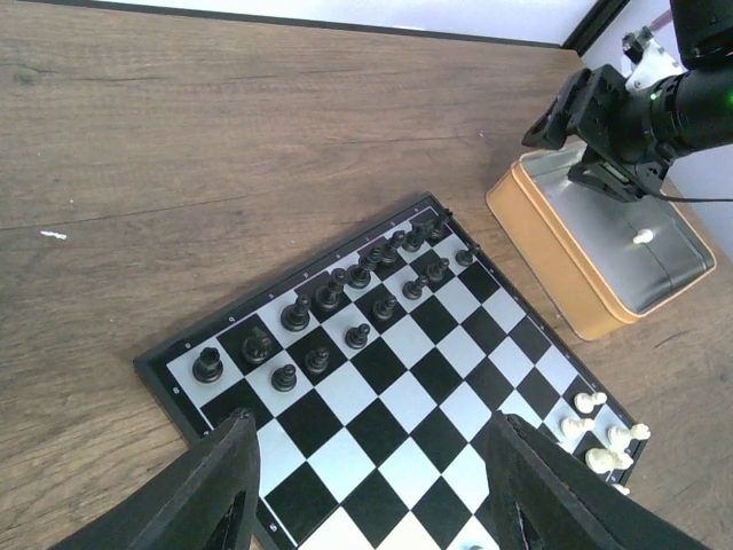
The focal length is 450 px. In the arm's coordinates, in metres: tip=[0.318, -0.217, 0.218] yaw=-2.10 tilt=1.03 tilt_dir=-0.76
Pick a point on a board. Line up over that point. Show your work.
Board: at (372, 444)
Spot straight below the gripper: (248, 511)
Offset right in the picture: about 0.072 m
Offset up in the picture: about 0.040 m
Picture right, in the arm's axes = (cos(yaw), sin(yaw)) = (cos(-2.10), sin(-2.10)) = (-0.505, -0.863)
Picture up, in the arm's axes = (-sin(yaw), cos(yaw)) = (0.863, -0.505)
Move = offset right * picture right + offset up * picture up = 0.072 * (-0.505, -0.863) + 0.040 * (0.863, -0.505) = (-0.002, -0.082) m
New position = tip + move = (0.318, -0.217) + (-0.002, -0.082) = (0.316, -0.299) m
Distance to move = sqrt((-0.002)^2 + (-0.082)^2) = 0.082 m
Lined up to begin with (within 0.02 m)? 0.082 >= 0.02, so no
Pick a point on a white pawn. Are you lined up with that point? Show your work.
White pawn: at (584, 401)
Spot straight below the gripper: (248, 511)
Offset right in the picture: about 0.250 m
Offset up in the picture: about 0.083 m
Picture right, in the arm's axes = (cos(yaw), sin(yaw)) = (cos(-2.10), sin(-2.10)) = (-0.505, -0.863)
Picture up, in the arm's axes = (-sin(yaw), cos(yaw)) = (0.863, -0.505)
Move = offset right * picture right + offset up * picture up = 0.250 * (-0.505, -0.863) + 0.083 * (0.863, -0.505) = (-0.055, -0.258) m
New position = tip + move = (0.318, -0.217) + (-0.055, -0.258) = (0.263, -0.475) m
Distance to move = sqrt((-0.055)^2 + (-0.258)^2) = 0.264 m
Lined up (within 0.02 m)? 0.264 >= 0.02, so no
